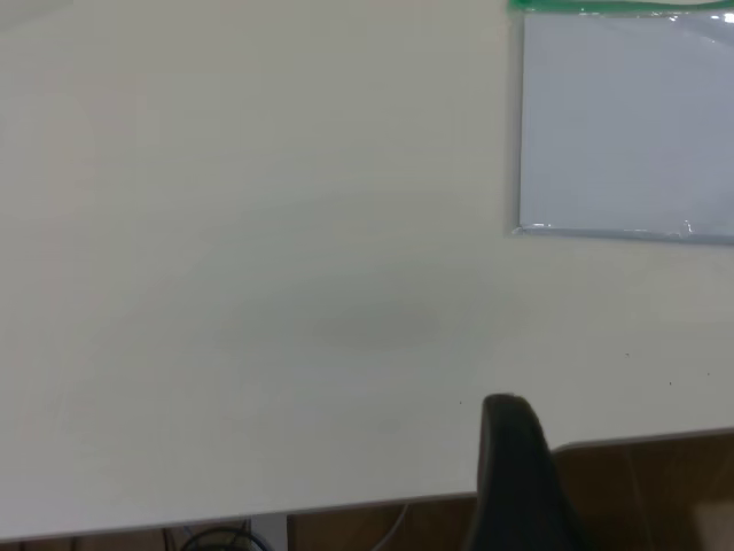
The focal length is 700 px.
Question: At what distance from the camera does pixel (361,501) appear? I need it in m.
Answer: ~0.440 m

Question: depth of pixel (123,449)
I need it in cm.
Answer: ~45.4 cm

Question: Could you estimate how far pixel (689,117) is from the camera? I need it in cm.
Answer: ~54.2 cm

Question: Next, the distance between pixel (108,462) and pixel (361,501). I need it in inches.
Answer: ~6.4 in

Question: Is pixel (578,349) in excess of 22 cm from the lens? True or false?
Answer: true

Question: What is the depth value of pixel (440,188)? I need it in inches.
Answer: ~20.8 in

